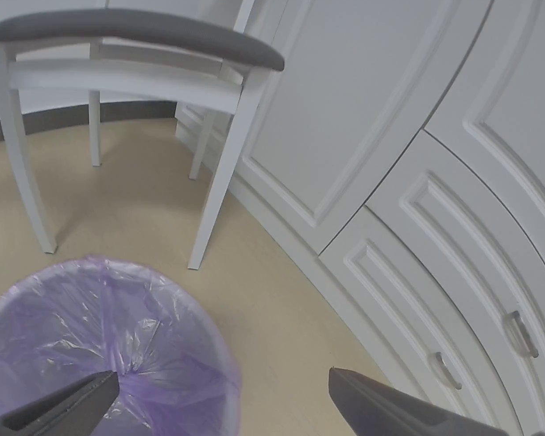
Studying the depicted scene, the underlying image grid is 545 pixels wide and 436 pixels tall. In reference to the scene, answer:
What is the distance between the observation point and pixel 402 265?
45.0 centimetres

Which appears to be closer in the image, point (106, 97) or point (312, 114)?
point (312, 114)

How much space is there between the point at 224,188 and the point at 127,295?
232 mm

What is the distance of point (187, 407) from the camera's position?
14.5 centimetres

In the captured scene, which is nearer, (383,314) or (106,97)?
(383,314)

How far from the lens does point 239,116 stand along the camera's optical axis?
29.7cm

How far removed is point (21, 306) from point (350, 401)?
0.24 m

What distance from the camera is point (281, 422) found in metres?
0.33

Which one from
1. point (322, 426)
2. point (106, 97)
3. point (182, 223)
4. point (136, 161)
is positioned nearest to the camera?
point (322, 426)

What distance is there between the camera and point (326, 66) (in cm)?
46.6

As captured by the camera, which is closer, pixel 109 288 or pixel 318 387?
pixel 109 288

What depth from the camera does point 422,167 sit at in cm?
39.1

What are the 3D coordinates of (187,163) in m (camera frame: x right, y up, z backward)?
(-0.304, 0.212, -0.816)

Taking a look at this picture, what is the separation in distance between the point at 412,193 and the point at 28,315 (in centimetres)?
57.2

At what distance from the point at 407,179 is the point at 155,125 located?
1.02m

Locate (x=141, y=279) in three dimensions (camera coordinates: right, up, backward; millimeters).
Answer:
(-119, -54, -182)

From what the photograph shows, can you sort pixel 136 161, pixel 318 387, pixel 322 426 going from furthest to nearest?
1. pixel 136 161
2. pixel 318 387
3. pixel 322 426

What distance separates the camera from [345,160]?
0.49 metres

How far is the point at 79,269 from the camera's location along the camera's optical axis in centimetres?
15.4

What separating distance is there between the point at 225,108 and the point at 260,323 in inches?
16.27

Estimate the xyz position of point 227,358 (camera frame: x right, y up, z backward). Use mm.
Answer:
(-34, -116, -166)

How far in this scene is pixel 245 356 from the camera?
0.40 metres

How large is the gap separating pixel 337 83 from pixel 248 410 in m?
0.65
